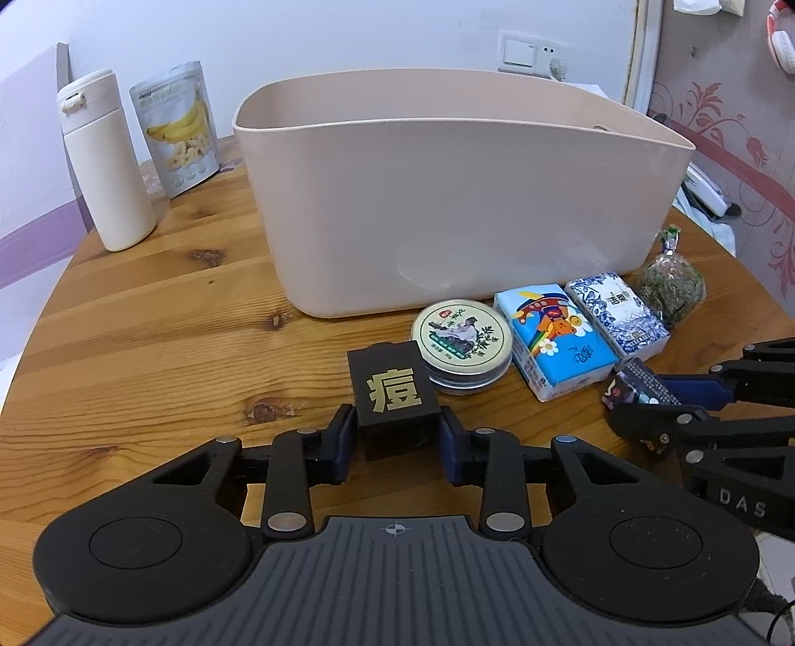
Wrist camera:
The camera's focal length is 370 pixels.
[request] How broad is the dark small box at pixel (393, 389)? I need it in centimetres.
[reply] about 3.0 centimeters
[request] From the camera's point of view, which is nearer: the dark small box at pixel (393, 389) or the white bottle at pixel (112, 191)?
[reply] the dark small box
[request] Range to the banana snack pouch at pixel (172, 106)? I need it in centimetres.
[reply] about 31.4 centimeters
